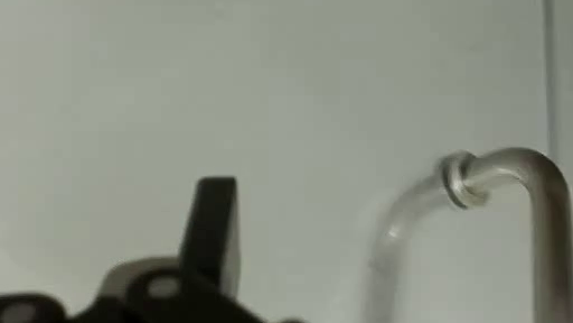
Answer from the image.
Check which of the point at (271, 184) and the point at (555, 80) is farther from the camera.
point at (555, 80)
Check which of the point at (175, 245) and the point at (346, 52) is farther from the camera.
point at (346, 52)
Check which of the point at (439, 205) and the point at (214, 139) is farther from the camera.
point at (439, 205)
